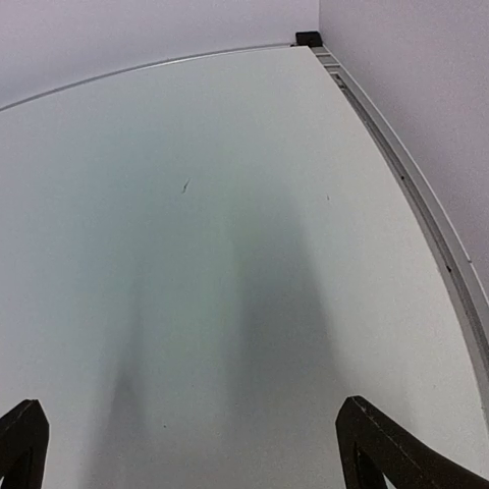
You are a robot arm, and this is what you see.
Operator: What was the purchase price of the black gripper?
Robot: The price of the gripper cannot be determined from the photo.
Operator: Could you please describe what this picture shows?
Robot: The picture shows a mostly bare white surface with a few small dark marks and soft shadows, bordered by pale walls, with a grey strip along the right side and two black gripper fingers at the bottom corners.
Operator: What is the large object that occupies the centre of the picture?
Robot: A flat white surface
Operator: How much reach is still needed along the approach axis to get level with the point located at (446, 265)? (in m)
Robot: Looks like 0.077 m.
